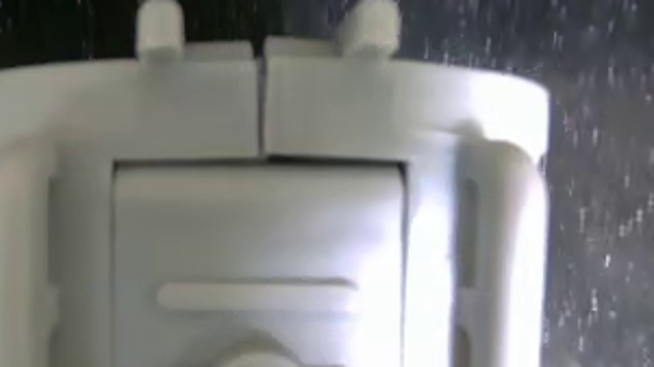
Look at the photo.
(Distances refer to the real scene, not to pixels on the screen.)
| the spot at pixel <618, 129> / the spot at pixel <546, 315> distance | 3.2 cm. |
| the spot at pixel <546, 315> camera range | 12.0 cm. |
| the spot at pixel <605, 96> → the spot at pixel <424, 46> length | 3.0 cm. |
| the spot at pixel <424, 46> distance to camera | 11.7 cm. |
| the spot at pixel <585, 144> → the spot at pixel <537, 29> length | 2.0 cm. |
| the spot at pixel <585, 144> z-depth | 12.2 cm. |
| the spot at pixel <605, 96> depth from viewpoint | 12.3 cm. |
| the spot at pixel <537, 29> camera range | 12.1 cm. |
